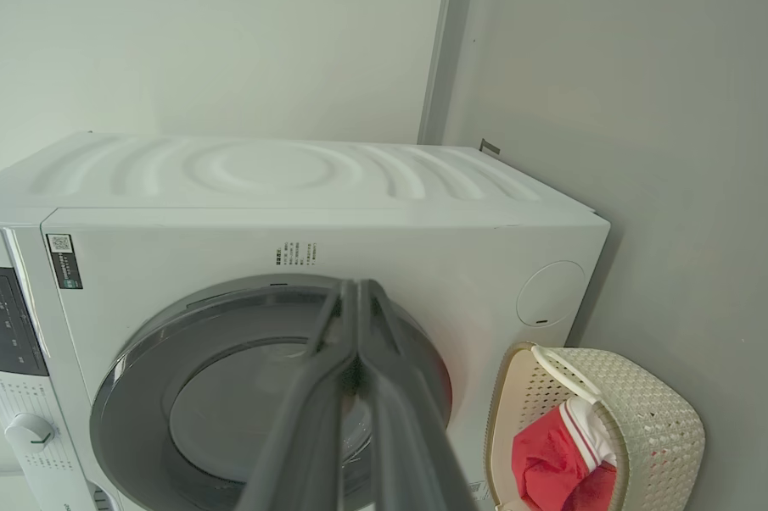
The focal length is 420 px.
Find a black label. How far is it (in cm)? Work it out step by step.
Position in the image: (65, 261)
Edge pixels: (57, 234), (70, 288)
Apparent size = sqrt((70 - 57)^2 + (288 - 234)^2) = 56 px
True size: about 6.0 cm
Depth = focal length * true size / apparent size = 420 * 6.0 / 56 = 45.0 cm
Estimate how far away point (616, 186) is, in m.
0.530
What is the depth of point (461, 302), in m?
0.514
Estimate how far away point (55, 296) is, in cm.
44.9
